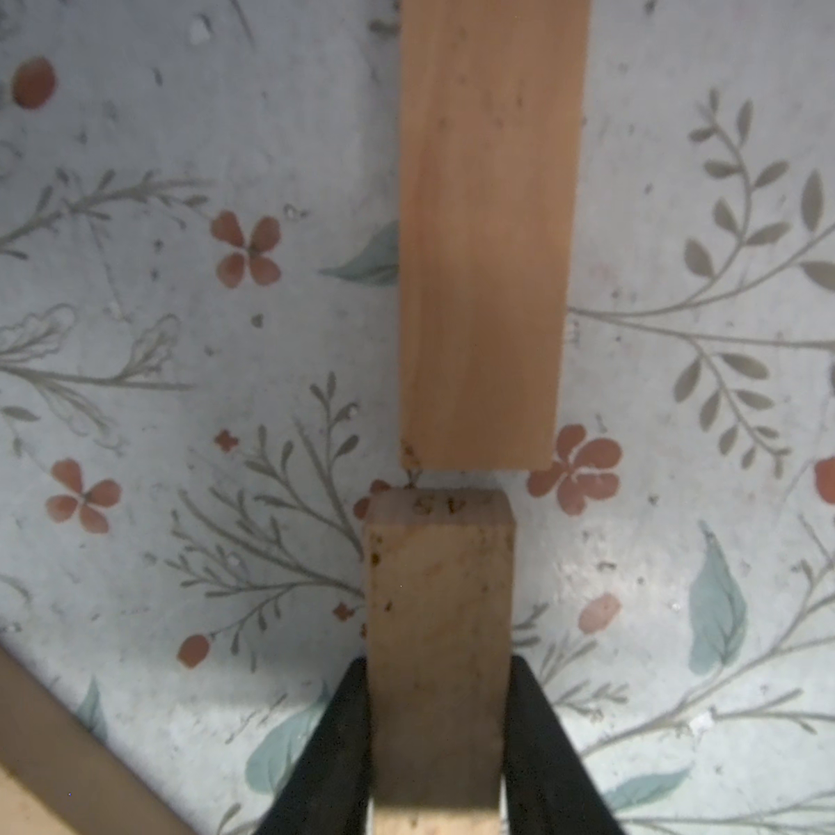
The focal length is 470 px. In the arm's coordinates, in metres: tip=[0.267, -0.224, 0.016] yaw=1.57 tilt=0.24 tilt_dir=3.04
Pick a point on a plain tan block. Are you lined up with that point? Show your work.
Plain tan block: pixel (438, 614)
Where the gripper would land: (434, 680)
Offset right in the picture ≈ 0.000 m
Offset up in the picture ≈ 0.023 m
Picture right, in the arm's axes = (cos(yaw), sin(yaw)) = (cos(1.57), sin(1.57)) = (0.001, 1.000)
Picture up, in the arm's axes = (-sin(yaw), cos(yaw)) = (-1.000, 0.001)
Move = offset right × picture right + offset up × picture up = 0.000 × (0.001, 1.000) + 0.023 × (-1.000, 0.001) = (-0.023, 0.000) m
New position = tip + move = (0.267, -0.224) + (-0.023, 0.000) = (0.244, -0.224) m
Length of the move = √((-0.023)² + 0.000²) = 0.023 m
Lined up (within 0.02 m)? 0.023 ≥ 0.02, so no
